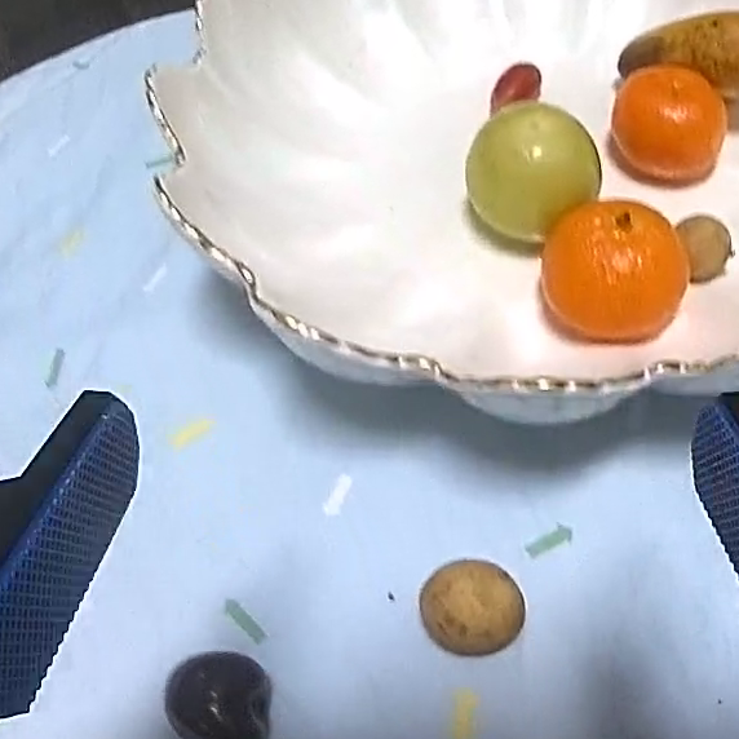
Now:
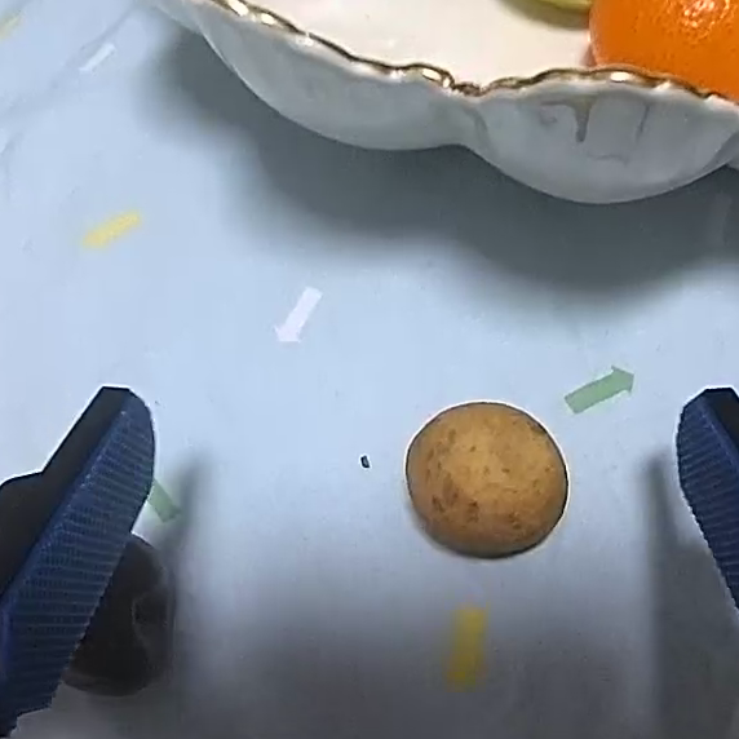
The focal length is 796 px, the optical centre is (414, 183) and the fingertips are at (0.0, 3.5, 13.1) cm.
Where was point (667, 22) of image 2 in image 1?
[594, 280]
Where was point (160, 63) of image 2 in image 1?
[207, 286]
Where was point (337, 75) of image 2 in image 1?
[344, 356]
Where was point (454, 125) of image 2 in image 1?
[434, 383]
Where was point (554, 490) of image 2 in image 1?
[516, 615]
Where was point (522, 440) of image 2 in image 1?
[494, 584]
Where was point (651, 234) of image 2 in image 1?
[588, 425]
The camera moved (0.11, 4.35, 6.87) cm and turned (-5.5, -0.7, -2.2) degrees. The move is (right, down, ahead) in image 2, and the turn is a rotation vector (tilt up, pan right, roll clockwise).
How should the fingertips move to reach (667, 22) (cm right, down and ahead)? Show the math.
Same point in image 1: (594, 280)
Lens distortion: large, but it mostly cancels out here
With the camera's turn undone = (594, 280) rotated by (5.5, 0.7, 2.2) degrees = (600, 210)
Shift in y = 210 − 22 = 188 px
Pixels from centre = 210 − 183 = 27 px
Depth = (focal length × move down − pixels from centre × move ahead) / shift = (796 × 4.35 − 27 × 6.87) / 188 = (3462.6 − 185.49) / 188 = 3277.11 / 188 = 17.4 cm
Right of the camera ≈ 5.8 cm
Down from the camera ≈ -3.7 cm
Offset = (right, down, depth) − fingertips = (5.8, -3.7, 17.4) − (0.0, 3.5, 13.1) = (5.8, -7.2, 4.3) cm
Is that point where the fingertips would close? no
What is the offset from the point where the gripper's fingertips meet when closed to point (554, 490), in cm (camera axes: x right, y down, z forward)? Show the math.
Same point in image 1: (516, 615)
Lens distortion: too large to triangulate
Depth by eye ≈ 12.3 cm
Right of the camera ≈ 2.3 cm
Down from the camera ≈ 5.1 cm
Offset = (right, down, depth) − fingertips = (2.3, 5.1, 12.3) − (0.0, 3.5, 13.1) = (2.3, 1.6, -0.8) cm
Is that point where the fingertips would close? maybe
